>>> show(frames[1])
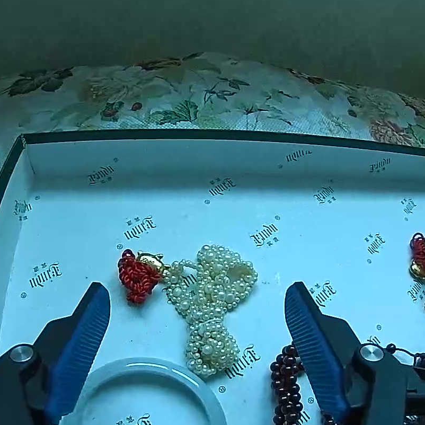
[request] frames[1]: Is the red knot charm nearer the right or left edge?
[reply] Left
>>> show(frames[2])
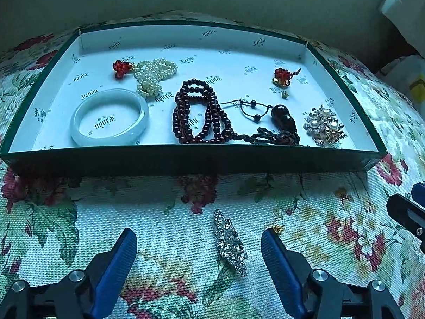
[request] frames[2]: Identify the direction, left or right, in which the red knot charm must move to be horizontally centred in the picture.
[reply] Left
